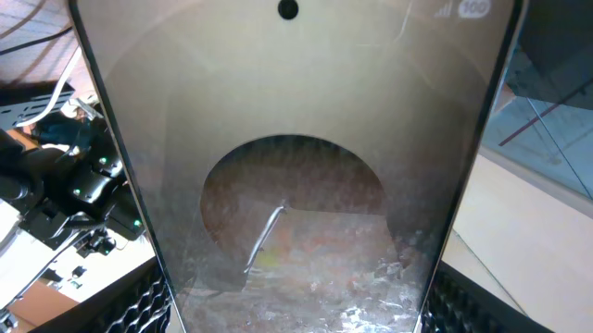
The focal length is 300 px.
depth of the spot at <483, 176>
In cm, please.
209.1 centimeters
distance from camera to the spot at <187, 272> (cm)?
8.9 centimeters
Estimate the real-world distance between the spot at <200, 60> and the spot at <398, 110>. In cm, please.
4.4 centimeters
How much distance lies between the spot at <483, 176> and the spot at <523, 232>, point to point (cm)?
55.4 centimeters
